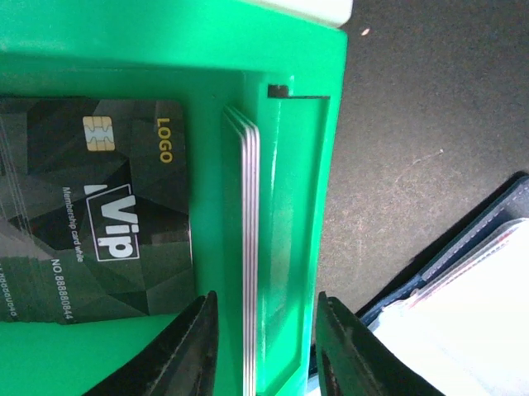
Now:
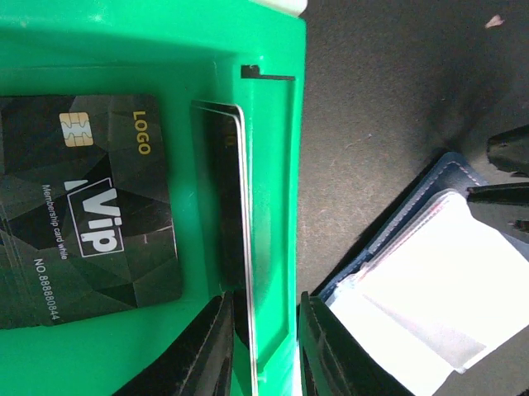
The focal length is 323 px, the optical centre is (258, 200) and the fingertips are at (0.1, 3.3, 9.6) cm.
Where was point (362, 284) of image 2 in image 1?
[412, 312]
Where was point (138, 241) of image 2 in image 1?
[154, 249]
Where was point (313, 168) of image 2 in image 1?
[375, 185]
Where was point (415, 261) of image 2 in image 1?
[475, 292]
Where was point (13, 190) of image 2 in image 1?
[34, 190]
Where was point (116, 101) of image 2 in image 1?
[141, 107]
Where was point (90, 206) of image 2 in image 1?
[108, 211]
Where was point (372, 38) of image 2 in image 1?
[454, 43]
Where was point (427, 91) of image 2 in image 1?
[515, 102]
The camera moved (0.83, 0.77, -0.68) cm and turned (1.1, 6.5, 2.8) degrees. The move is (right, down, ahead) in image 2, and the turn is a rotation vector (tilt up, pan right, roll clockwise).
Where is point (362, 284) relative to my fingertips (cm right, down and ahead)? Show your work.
Same point in image 1: (412, 312)
Lens distortion: small
Corrected for the turn = (412, 312) rotated by (-1.1, -6.5, -2.8) degrees = (375, 307)
Disparity in y = 307 − 284 = 23 px
Pixels from centre = 307 − 200 = 107 px
Depth = (focal length × move down − pixels from centre × move ahead) / disparity = (323 × 0.77 − 107 × (-0.68)) / 23 = (248.71 − (-72.76)) / 23 = 321.47 / 23 = 14.0 cm
Right of the camera = (x − centre x) × depth / focal length = (362 − 258) × 14.0 / 323 = 4.5 cm
Down from the camera = (y − centre y) × depth / focal length = (284 − 200) × 14.0 / 323 = 3.6 cm
Offset = (right, down, depth) − fingertips = (4.5, 3.6, 14.0) − (0.1, 3.3, 9.6) = (4.4, 0.3, 4.4) cm
Would the fingertips close on that exact spot? no
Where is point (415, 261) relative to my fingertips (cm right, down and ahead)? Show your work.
Same point in image 1: (475, 292)
Lens distortion: too large to triangulate
Depth ≈ 15.0 cm
Right of the camera = (x − centre x) × depth / focal length = (415 − 258) × 15.0 / 323 = 7.3 cm
Down from the camera = (y − centre y) × depth / focal length = (261 − 200) × 15.0 / 323 = 2.8 cm
Offset = (right, down, depth) − fingertips = (7.3, 2.8, 15.0) − (0.1, 3.3, 9.6) = (7.2, -0.5, 5.4) cm
Would the fingertips close on that exact spot? no
